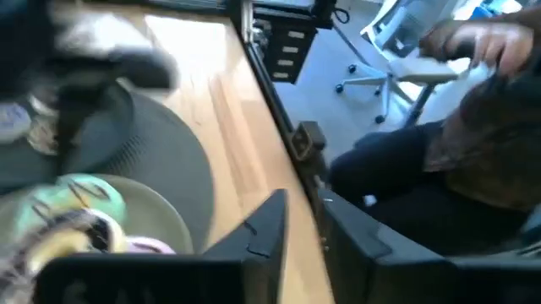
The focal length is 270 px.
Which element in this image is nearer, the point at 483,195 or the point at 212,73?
the point at 212,73

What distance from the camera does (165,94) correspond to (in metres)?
0.428

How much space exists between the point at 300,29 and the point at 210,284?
0.795 metres

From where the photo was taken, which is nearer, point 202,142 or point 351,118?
point 202,142

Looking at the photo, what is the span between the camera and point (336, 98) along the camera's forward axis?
2.279 meters

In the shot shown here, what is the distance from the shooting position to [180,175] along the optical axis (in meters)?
0.343

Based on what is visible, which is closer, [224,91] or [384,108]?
[224,91]

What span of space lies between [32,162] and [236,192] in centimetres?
22.5

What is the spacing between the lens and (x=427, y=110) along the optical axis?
115.1 cm

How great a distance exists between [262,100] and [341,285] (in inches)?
17.48

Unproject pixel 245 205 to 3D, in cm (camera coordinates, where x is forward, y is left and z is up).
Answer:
(34.5, 3.4, -6.4)

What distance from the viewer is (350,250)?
0.219ft

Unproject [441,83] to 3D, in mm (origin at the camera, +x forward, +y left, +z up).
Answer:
(933, -580, 246)

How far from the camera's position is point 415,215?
0.756 meters

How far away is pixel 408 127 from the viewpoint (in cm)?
94.4

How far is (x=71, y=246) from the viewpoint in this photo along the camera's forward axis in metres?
0.200

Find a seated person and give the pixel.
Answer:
(473, 136)

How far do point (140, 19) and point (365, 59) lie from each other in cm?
274.6
